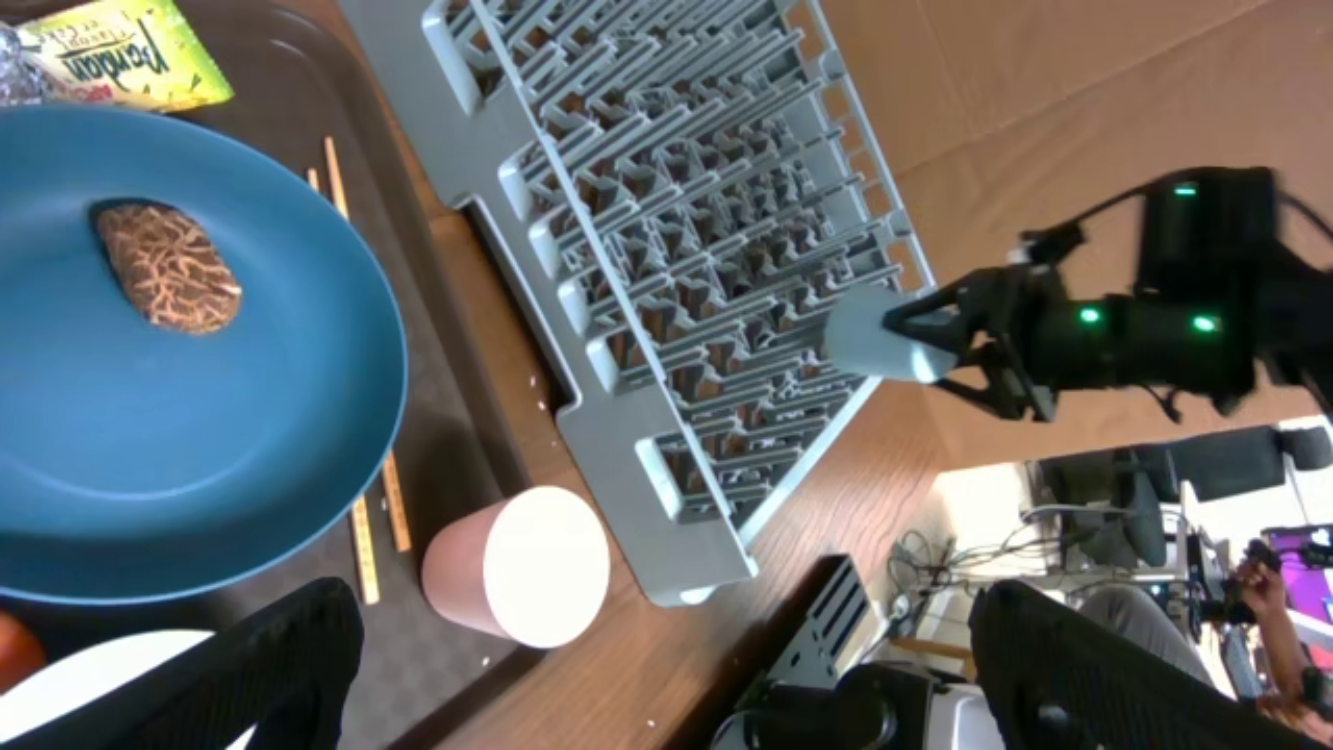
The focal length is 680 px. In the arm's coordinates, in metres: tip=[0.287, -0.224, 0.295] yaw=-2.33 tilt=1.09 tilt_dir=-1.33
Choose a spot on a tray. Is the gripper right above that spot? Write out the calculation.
Tray: at (438, 667)
Going straight down, the gripper lands at: (165, 632)
Error right in the picture ≈ 0.130 m
Error up in the picture ≈ -0.013 m
Picture right, in the arm's axes = (cos(yaw), sin(yaw)) = (cos(-2.33), sin(-2.33)) = (-0.688, -0.725)
Picture up, in the arm's axes = (-sin(yaw), cos(yaw)) = (0.725, -0.688)
Move = error right × picture right + error up × picture up = 0.130 × (-0.688, -0.725) + (-0.013) × (0.725, -0.688) = (-0.099, -0.085) m
New position = tip + move = (0.287, -0.224) + (-0.099, -0.085) = (0.188, -0.309) m
Distance to move = √((-0.099)² + (-0.085)²) = 0.130 m
Lined up (within 0.02 m)? 0.130 ≥ 0.02, so no
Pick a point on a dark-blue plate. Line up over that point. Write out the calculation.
Dark-blue plate: at (196, 444)
Going straight down, the gripper lands at: (165, 632)
Error right in the picture ≈ -0.008 m (measured parallel to the ground, though from here the point appears right of the landing spot)
Error up in the picture ≈ 0.082 m
Picture right, in the arm's axes = (cos(yaw), sin(yaw)) = (cos(-2.33), sin(-2.33)) = (-0.688, -0.725)
Picture up, in the arm's axes = (-sin(yaw), cos(yaw)) = (0.725, -0.688)
Move = error right × picture right + error up × picture up = -0.008 × (-0.688, -0.725) + 0.082 × (0.725, -0.688) = (0.065, -0.051) m
New position = tip + move = (0.287, -0.224) + (0.065, -0.051) = (0.352, -0.275) m
Distance to move = √(0.065² + (-0.051)²) = 0.083 m
Lined up before moving (within 0.02 m)? 0.083 ≥ 0.02, so no
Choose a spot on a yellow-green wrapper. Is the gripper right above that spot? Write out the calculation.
Yellow-green wrapper: at (117, 51)
Going straight down, the gripper lands at: (165, 632)
Error right in the picture ≈ -0.085 m
Error up in the picture ≈ 0.257 m
Picture right, in the arm's axes = (cos(yaw), sin(yaw)) = (cos(-2.33), sin(-2.33)) = (-0.688, -0.725)
Picture up, in the arm's axes = (-sin(yaw), cos(yaw)) = (0.725, -0.688)
Move = error right × picture right + error up × picture up = -0.085 × (-0.688, -0.725) + 0.257 × (0.725, -0.688) = (0.245, -0.115) m
New position = tip + move = (0.287, -0.224) + (0.245, -0.115) = (0.532, -0.339) m
Distance to move = √(0.245² + (-0.115)²) = 0.271 m
Lined up (within 0.02 m)? 0.271 ≥ 0.02, so no
